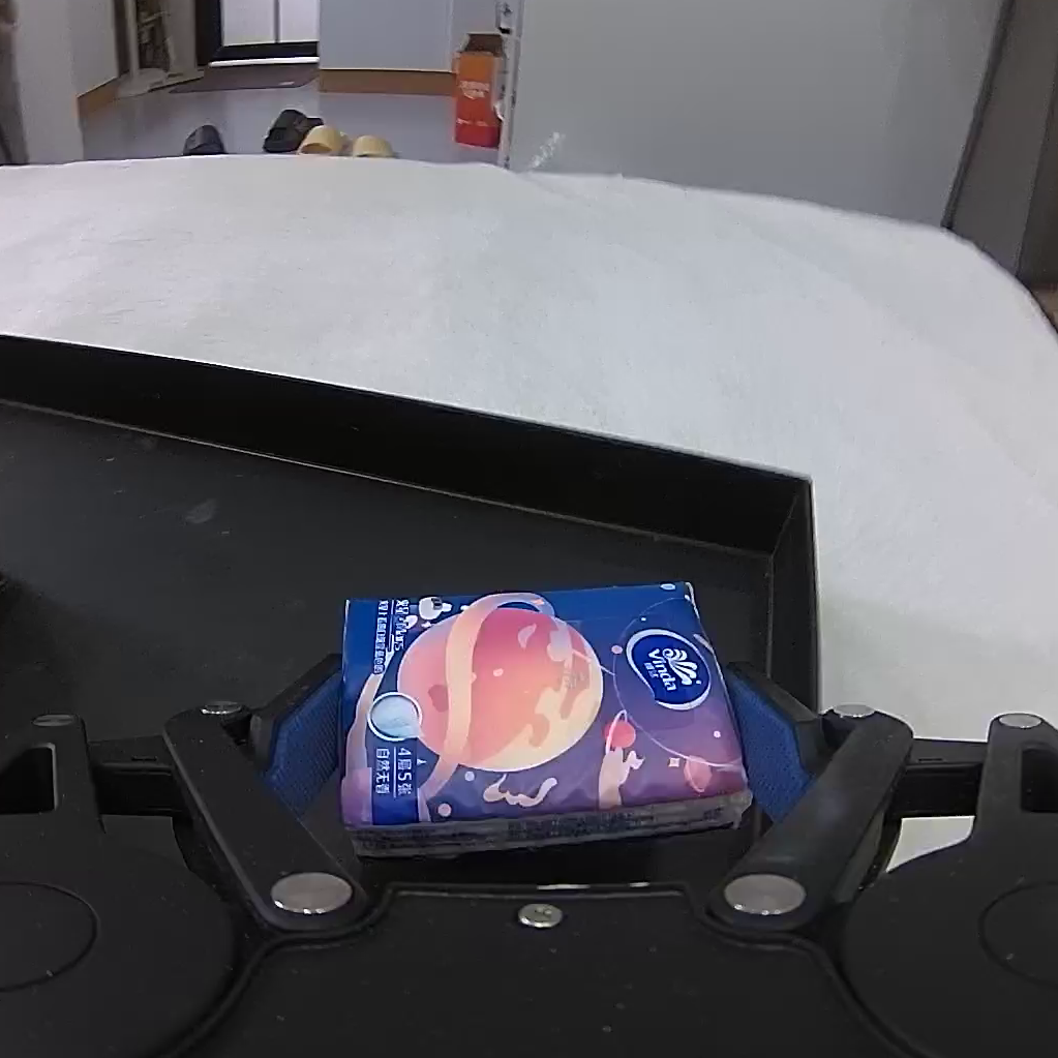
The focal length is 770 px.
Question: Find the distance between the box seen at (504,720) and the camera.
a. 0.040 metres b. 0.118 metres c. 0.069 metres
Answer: b. 0.118 metres

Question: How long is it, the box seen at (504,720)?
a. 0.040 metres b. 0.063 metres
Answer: b. 0.063 metres

